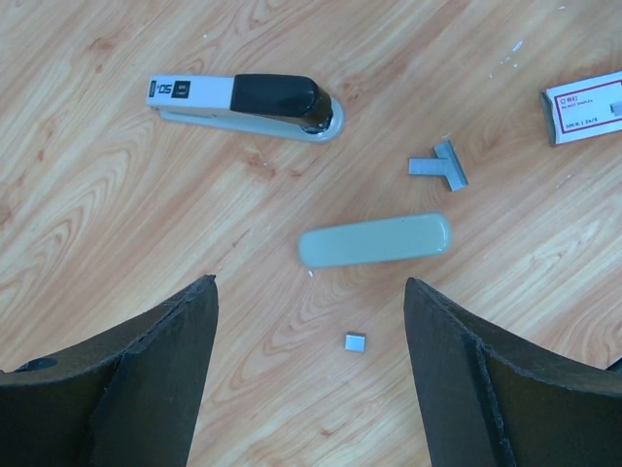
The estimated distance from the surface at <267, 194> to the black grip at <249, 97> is 3.2 inches.
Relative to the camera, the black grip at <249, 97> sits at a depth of 11.2 inches.
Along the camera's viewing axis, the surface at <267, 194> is 13.4 inches out.
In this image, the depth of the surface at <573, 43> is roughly 11.5 inches.
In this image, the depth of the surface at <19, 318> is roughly 15.4 inches.
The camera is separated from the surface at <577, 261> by 11.6 inches.
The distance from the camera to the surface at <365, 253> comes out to 11.1 inches.
